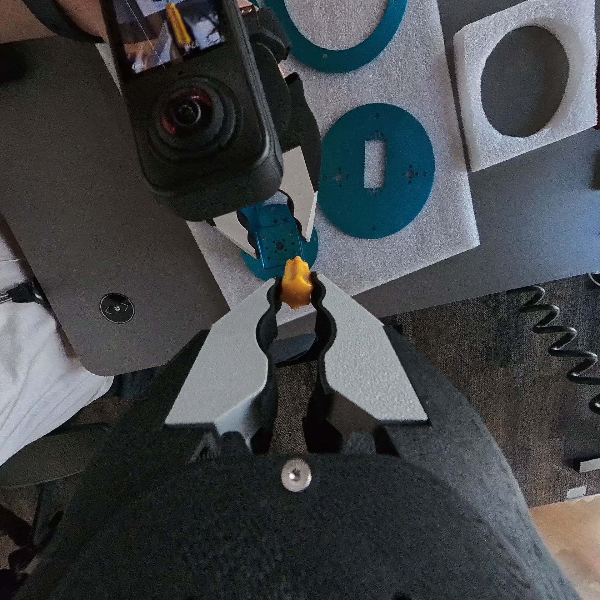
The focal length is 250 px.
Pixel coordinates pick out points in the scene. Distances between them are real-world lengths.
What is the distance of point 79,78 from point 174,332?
23.9 cm

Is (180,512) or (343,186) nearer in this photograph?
(180,512)

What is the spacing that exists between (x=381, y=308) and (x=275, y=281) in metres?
0.199

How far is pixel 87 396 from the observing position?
1.180ft

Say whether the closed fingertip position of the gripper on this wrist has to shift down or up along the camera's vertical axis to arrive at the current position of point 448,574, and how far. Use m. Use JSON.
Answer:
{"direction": "down", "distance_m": 0.055}

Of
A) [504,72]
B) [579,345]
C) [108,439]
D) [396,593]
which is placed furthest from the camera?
[579,345]

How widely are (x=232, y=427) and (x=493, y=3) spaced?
37.7 cm

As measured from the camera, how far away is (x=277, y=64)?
122 millimetres

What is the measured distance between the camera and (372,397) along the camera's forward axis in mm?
70

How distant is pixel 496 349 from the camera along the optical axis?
3.710 ft

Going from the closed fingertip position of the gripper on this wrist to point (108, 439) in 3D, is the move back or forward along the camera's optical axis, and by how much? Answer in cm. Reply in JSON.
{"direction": "back", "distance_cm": 9.2}

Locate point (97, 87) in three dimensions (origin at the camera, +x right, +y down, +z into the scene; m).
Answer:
(-0.174, -0.182, 0.216)

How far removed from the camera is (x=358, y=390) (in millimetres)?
72

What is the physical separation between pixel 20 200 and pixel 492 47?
44.7 centimetres

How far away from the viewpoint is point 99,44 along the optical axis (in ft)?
0.674

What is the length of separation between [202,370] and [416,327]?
113.5 cm

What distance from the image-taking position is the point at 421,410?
0.066 metres

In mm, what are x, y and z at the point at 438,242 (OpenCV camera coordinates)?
(150, -62, 272)

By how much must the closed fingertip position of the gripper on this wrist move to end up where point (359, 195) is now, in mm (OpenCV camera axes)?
(61, -91, 98)

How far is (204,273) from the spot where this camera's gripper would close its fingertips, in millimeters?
151

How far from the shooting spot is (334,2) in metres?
0.209

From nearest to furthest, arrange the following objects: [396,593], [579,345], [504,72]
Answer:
[396,593]
[504,72]
[579,345]

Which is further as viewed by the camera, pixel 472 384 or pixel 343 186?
pixel 472 384

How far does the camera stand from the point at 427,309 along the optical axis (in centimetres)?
105.9

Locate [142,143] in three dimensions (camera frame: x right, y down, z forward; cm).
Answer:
(-4.3, -4.3, 6.9)
